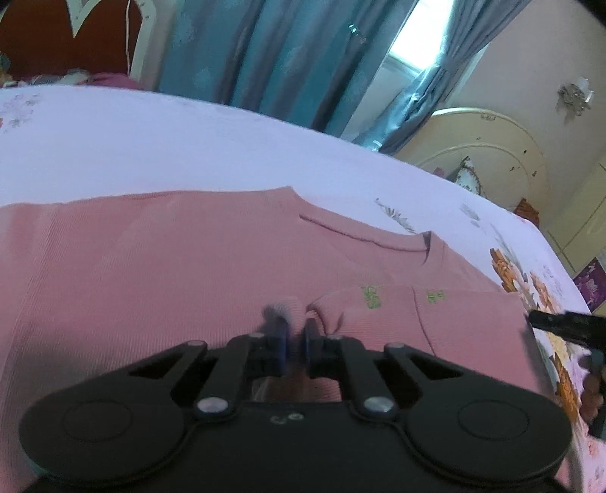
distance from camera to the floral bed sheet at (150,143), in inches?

I'd estimate 9.0 inches.

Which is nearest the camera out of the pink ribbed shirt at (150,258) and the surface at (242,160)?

The nearer one is the pink ribbed shirt at (150,258).

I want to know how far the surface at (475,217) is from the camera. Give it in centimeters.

It's 44.0 centimeters away.

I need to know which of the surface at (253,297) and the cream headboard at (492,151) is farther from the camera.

The cream headboard at (492,151) is further.

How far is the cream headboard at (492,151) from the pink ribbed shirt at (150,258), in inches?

About 73.2 inches apart.

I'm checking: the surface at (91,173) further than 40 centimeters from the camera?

no

